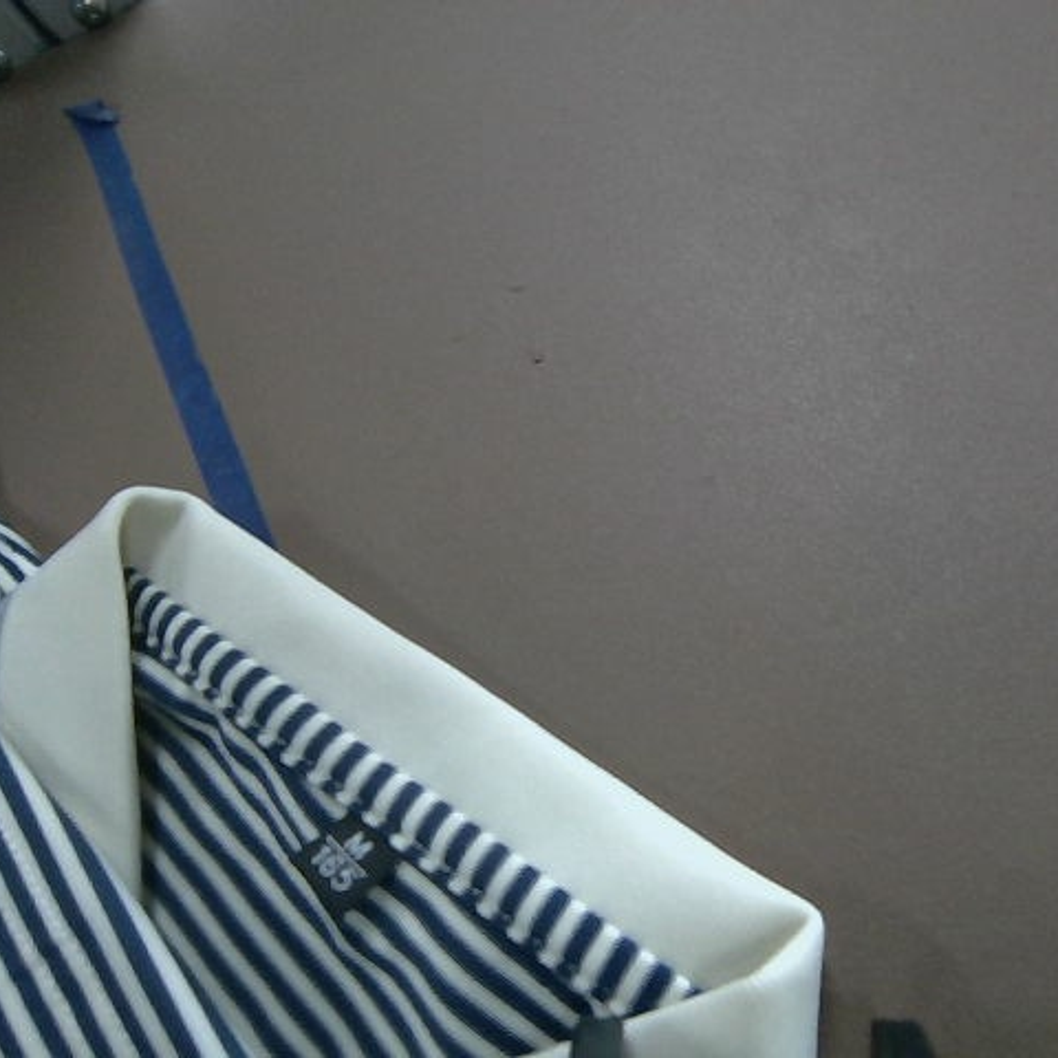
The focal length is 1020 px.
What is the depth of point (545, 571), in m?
0.205
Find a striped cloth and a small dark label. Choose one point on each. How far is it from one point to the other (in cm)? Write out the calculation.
Striped cloth: at (322, 909), depth ≈ 17.9 cm
Small dark label: at (347, 860), depth ≈ 17.9 cm
Gap across the image ≈ 0.9 cm
Depth gap = 17.9 − 17.9 = 0.0 cm
Total distance = √(gap across the image² + depth gap²) = √(0.9² + 0.0²) = 0.9 cm
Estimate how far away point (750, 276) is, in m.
0.226
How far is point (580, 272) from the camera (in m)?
0.236
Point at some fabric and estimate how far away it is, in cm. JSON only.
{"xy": [258, 832], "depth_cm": 18.6}
